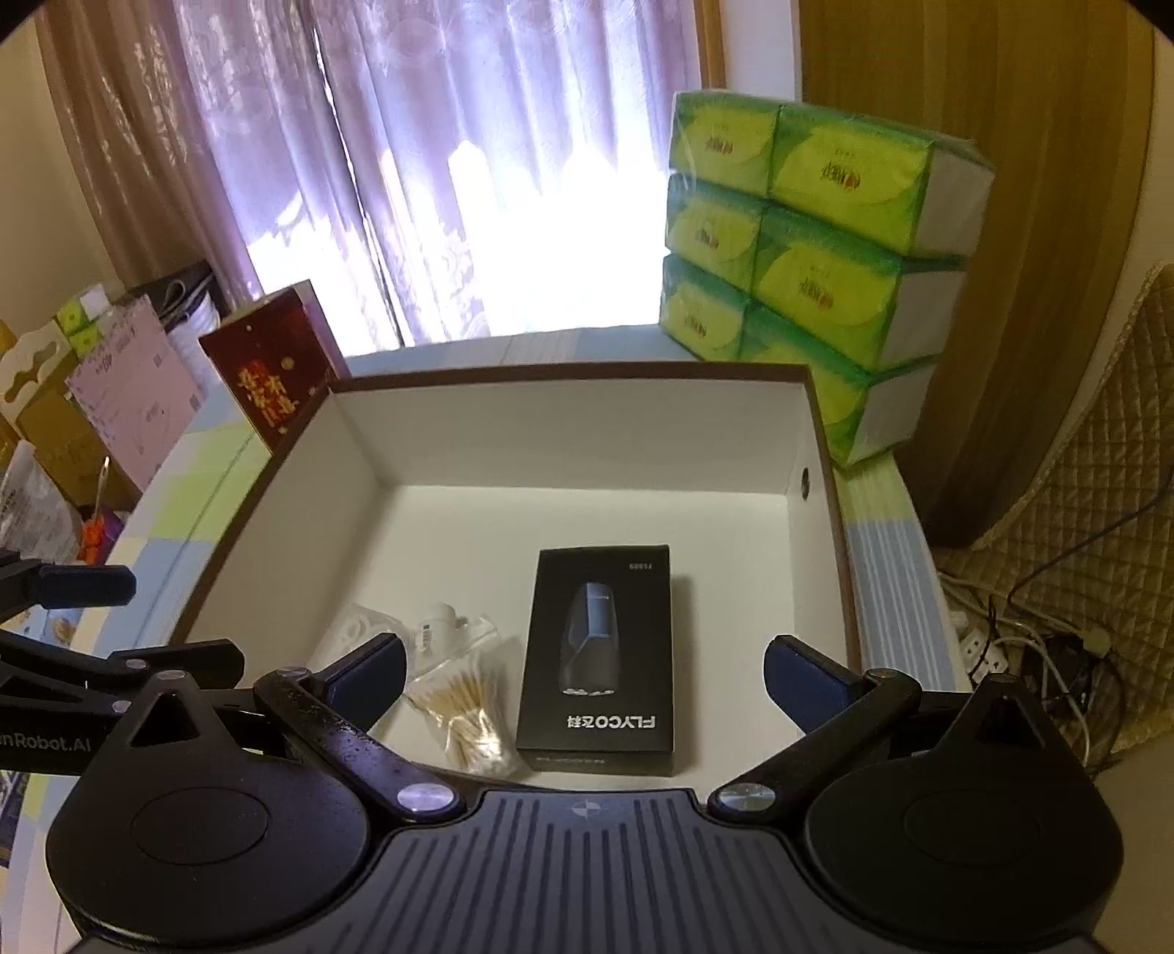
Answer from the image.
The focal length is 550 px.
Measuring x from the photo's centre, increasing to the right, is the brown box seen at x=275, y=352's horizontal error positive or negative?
negative

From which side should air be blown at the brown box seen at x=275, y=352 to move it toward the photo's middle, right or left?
left

